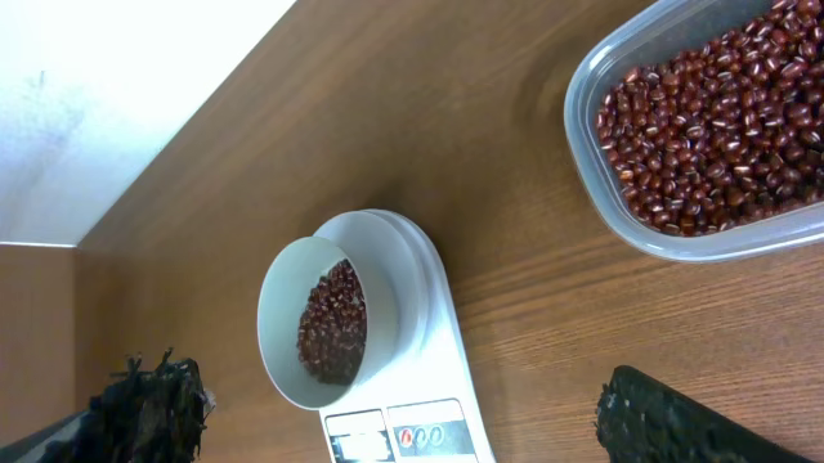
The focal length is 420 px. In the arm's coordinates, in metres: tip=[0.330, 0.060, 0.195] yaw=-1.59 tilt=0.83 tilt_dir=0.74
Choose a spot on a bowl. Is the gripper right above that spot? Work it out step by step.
Bowl: pixel (310, 256)
Going straight down, the gripper lands at: (610, 325)
Gap right in the image ≈ -0.201 m
Gap up in the image ≈ 0.047 m
Image right, in the arm's axes = (cos(yaw), sin(yaw)) = (cos(-1.59), sin(-1.59)) = (-0.019, -1.000)
Image up, in the arm's axes = (-sin(yaw), cos(yaw)) = (1.000, -0.019)
Move = gap right * image right + gap up * image up = -0.201 * (-0.019, -1.000) + 0.047 * (1.000, -0.019) = (0.051, 0.200) m
New position = tip + move = (0.330, 0.060) + (0.051, 0.200) = (0.381, 0.260) m
Distance to move = sqrt(0.051^2 + 0.200^2) = 0.206 m
Lined up (within 0.02 m)? 0.206 >= 0.02, so no
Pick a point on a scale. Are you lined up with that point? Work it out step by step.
Scale: pixel (404, 418)
Going straight down, the gripper lands at: (610, 325)
Gap right in the image ≈ -0.144 m
Gap up in the image ≈ -0.076 m
Image right, in the arm's axes = (cos(yaw), sin(yaw)) = (cos(-1.59), sin(-1.59)) = (-0.019, -1.000)
Image up, in the arm's axes = (-sin(yaw), cos(yaw)) = (1.000, -0.019)
Move = gap right * image right + gap up * image up = -0.144 * (-0.019, -1.000) + (-0.076) * (1.000, -0.019) = (-0.073, 0.145) m
New position = tip + move = (0.330, 0.060) + (-0.073, 0.145) = (0.257, 0.205) m
Distance to move = sqrt((-0.073)^2 + 0.145^2) = 0.162 m
Lined up (within 0.02 m)? 0.162 >= 0.02, so no
